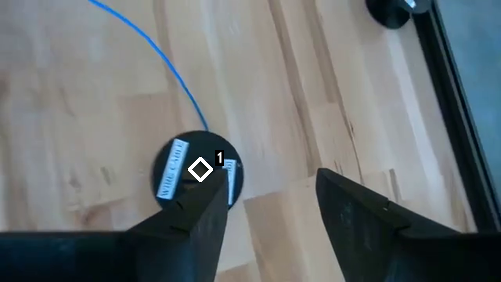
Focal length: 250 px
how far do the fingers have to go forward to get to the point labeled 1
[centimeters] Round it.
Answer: 9 cm
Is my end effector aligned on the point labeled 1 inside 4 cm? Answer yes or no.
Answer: no
